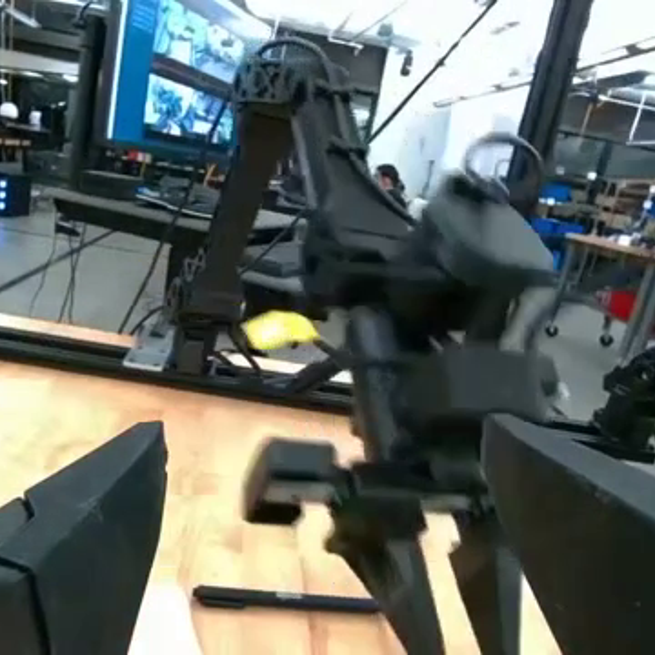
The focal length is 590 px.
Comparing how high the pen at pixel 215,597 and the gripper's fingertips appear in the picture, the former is lower.
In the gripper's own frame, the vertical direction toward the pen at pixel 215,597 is down.
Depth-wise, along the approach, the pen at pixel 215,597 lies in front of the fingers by 0.22m.
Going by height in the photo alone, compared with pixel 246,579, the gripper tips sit higher.
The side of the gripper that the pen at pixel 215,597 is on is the left.
